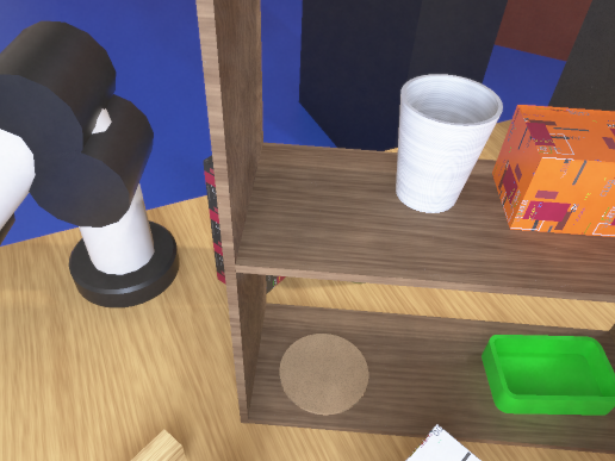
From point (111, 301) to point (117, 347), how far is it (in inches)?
2.30

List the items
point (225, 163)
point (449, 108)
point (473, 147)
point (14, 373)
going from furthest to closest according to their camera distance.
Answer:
point (14, 373) > point (449, 108) > point (473, 147) > point (225, 163)

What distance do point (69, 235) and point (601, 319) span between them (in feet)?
2.38

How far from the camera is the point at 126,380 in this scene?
1.854ft

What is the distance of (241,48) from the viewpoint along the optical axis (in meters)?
0.32

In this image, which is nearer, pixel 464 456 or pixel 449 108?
pixel 464 456

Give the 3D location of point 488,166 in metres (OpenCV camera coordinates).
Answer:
(0.164, -0.058, 0.463)

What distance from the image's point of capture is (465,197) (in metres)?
0.43

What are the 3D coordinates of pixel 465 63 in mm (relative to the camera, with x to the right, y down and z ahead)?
(495, -523, 1604)

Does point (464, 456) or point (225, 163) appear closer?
point (225, 163)

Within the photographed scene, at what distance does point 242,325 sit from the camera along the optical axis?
428 millimetres

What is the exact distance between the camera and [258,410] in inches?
21.18

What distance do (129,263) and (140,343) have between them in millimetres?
98

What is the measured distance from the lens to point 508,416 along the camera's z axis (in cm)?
54.6

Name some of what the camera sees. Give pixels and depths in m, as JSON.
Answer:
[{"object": "tray", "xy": [550, 375], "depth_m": 0.580}, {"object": "cup", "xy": [440, 144], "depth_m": 0.359}]

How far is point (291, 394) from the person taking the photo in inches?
21.58

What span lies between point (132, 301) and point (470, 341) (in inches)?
16.29

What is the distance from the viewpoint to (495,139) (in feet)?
3.10
